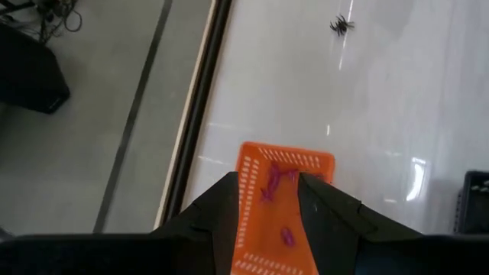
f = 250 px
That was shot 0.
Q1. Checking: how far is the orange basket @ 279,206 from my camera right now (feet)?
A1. 1.1 ft.

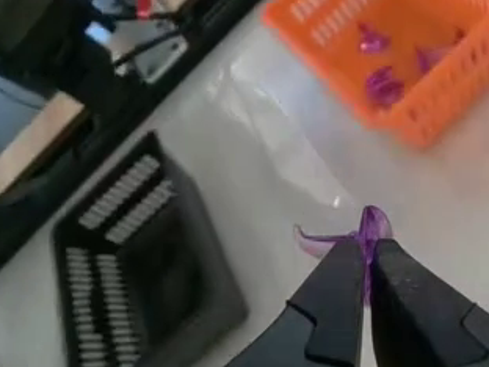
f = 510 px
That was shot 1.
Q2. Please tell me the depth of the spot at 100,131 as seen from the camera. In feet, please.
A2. 1.7 ft.

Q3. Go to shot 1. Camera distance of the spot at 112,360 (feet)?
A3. 1.1 ft.

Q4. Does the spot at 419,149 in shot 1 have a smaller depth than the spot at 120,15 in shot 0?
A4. Yes.

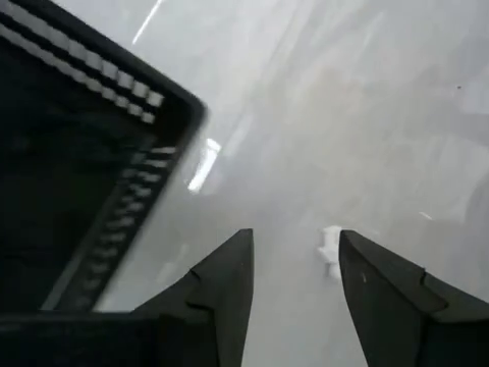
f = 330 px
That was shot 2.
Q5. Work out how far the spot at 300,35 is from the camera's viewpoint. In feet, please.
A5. 0.7 ft.

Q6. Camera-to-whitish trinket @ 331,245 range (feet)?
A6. 0.7 ft.

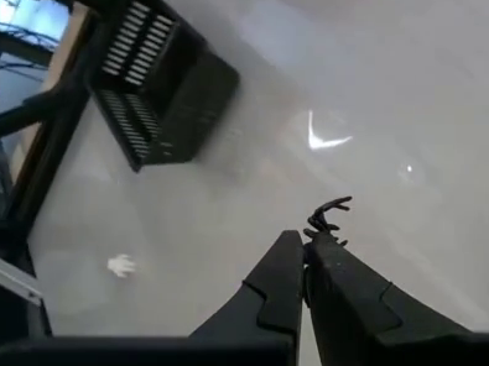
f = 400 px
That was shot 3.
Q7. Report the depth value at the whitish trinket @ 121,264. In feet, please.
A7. 1.3 ft.

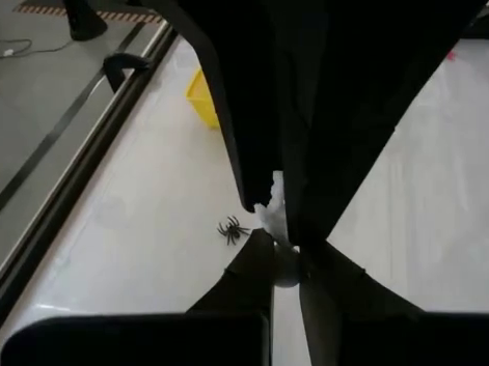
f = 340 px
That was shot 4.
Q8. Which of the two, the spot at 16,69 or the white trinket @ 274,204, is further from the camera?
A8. The spot at 16,69.

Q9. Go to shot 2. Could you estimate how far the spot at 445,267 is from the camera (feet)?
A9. 0.8 ft.

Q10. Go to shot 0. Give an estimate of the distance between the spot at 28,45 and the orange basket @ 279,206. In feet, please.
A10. 8.6 ft.

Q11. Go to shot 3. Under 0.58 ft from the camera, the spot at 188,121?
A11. No.

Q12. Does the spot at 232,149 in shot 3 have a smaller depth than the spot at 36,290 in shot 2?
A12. No.

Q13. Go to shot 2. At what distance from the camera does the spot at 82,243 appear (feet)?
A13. 0.6 ft.

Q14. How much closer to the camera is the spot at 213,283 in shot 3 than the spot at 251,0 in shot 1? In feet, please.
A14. 0.5 ft.

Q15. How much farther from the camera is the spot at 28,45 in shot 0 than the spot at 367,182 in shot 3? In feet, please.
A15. 5.8 ft.

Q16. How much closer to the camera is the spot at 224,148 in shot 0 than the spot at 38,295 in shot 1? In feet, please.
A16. 0.3 ft.

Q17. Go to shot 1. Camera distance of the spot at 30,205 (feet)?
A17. 1.7 ft.

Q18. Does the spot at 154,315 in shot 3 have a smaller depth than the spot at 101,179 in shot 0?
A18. Yes.

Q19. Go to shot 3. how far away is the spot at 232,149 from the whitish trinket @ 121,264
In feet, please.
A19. 0.5 ft.

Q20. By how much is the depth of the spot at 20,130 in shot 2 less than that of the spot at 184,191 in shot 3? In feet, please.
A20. 0.6 ft.

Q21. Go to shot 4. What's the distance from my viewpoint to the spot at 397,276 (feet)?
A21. 1.0 ft.

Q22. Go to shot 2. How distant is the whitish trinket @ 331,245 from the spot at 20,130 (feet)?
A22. 0.6 ft.

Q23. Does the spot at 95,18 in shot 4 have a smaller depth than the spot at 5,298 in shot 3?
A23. No.

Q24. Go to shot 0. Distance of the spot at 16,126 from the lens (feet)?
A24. 7.1 ft.

